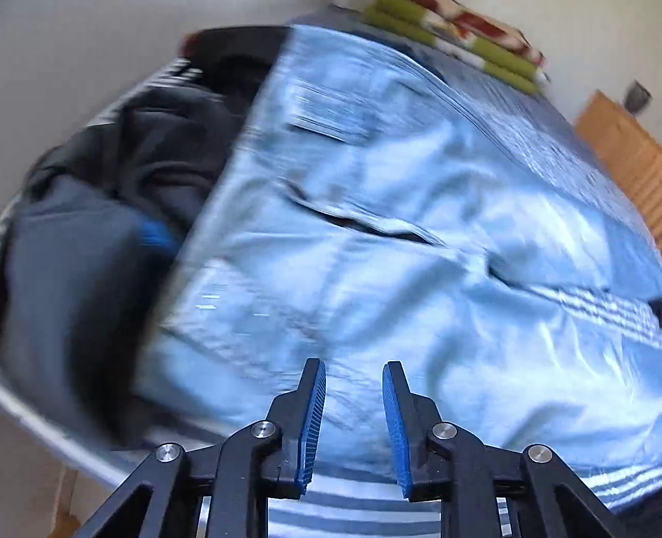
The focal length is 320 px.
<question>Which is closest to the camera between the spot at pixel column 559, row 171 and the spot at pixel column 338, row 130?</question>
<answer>the spot at pixel column 338, row 130</answer>
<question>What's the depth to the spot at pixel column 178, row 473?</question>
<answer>roughly 5.6 cm</answer>
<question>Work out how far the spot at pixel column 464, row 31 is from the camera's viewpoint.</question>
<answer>roughly 109.5 cm</answer>
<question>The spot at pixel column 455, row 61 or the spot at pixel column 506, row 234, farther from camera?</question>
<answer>the spot at pixel column 455, row 61</answer>
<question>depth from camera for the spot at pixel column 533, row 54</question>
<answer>roughly 107.0 cm</answer>
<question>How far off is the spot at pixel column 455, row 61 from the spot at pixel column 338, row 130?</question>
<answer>roughly 135.1 cm</answer>
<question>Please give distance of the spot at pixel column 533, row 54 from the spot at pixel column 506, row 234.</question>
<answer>roughly 142.9 cm</answer>
